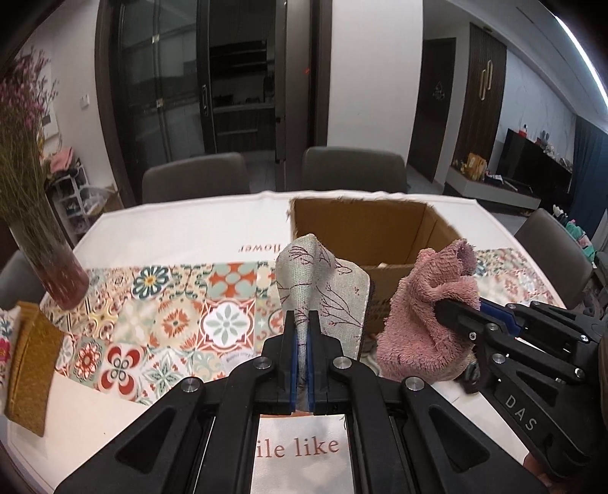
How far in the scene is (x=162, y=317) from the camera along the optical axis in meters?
0.34

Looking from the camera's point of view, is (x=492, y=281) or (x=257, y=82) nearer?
(x=492, y=281)

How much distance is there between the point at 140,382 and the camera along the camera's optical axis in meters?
0.25

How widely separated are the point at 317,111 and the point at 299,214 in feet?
3.87

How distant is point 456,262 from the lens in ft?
0.41

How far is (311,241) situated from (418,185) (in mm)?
2992

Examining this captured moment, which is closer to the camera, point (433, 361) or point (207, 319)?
point (433, 361)

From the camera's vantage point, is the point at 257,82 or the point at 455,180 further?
the point at 257,82

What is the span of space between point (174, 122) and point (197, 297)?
1444 mm

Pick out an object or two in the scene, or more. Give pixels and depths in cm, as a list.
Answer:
- tablecloth (182, 311): 35.7 cm
- pouch (322, 289): 13.4 cm

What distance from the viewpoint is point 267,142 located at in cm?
307.6

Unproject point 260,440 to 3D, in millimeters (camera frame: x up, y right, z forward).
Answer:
(-223, -50, 218)

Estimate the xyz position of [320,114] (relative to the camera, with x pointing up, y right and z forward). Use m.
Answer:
(0.859, 0.115, 1.203)

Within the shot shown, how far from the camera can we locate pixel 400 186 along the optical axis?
0.73 meters

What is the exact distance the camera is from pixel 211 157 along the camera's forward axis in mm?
645

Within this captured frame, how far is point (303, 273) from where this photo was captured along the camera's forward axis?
0.374ft

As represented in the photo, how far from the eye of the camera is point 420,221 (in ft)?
1.19

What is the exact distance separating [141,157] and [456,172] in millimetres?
3028
